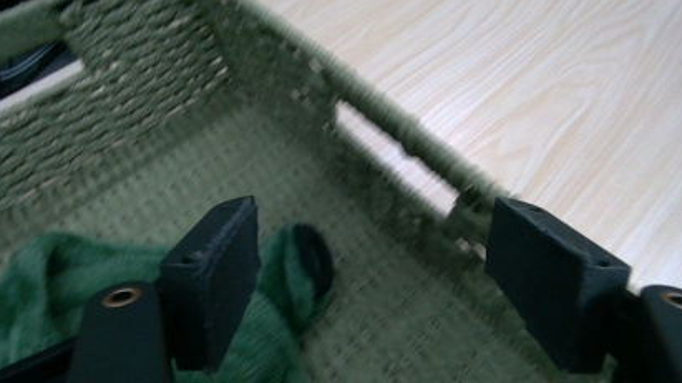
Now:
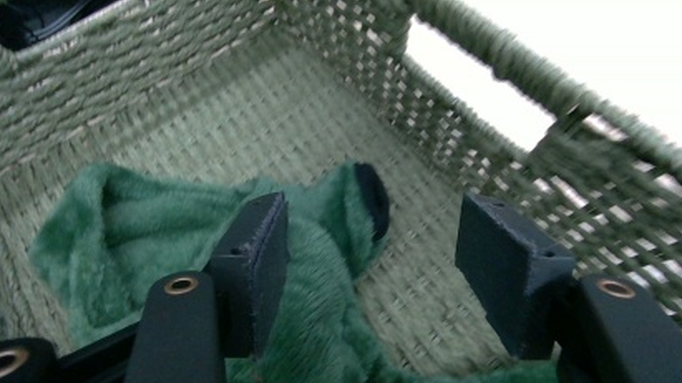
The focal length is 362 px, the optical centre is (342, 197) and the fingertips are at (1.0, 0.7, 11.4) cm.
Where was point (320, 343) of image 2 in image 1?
out of view
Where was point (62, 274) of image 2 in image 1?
[2, 350]
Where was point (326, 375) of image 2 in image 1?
out of view
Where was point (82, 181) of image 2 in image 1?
[26, 254]
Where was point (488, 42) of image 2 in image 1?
[395, 125]
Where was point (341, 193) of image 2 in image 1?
[280, 256]
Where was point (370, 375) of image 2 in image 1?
out of view
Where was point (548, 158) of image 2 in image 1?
[459, 225]
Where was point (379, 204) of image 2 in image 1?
[322, 260]
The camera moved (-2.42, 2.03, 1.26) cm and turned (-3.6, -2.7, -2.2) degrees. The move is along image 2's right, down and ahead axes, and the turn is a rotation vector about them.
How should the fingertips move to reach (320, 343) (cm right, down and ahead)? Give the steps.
Same point in image 1: out of view, so can't triangulate
Estimated depth: about 15.2 cm
Right of the camera = (x - centre x) * depth / focal length = (320 - 342) * 15.2 / 362 = -0.9 cm
Down from the camera = (y - centre y) * depth / focal length = (343 - 197) * 15.2 / 362 = 6.1 cm
Offset = (right, down, depth) - fingertips = (-0.9, 6.1, 15.2) - (1.0, 0.7, 11.4) = (-1.9, 5.4, 3.8) cm
Between the fingers? no
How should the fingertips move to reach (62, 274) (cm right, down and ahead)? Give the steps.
Same point in image 1: (2, 350)
Lens distortion: small
Corrected for the turn = (2, 350) rotated by (3.6, 2.7, 2.2) degrees = (35, 306)
Parallax in y = 306 - 274 = 32 px
Pixels from centre = 306 - 197 = 109 px
Depth = (focal length * move down - pixels from centre * move ahead) / parallax = (362 * 2.03 - 109 * 1.26) / 32 = (734.86 - 137.34) / 32 = 597.52 / 32 = 18.7 cm
Right of the camera: about -14.7 cm
Down from the camera: about 4.0 cm
Offset = (right, down, depth) - fingertips = (-14.7, 4.0, 18.7) - (1.0, 0.7, 11.4) = (-15.7, 3.3, 7.3) cm
Between the fingers? no
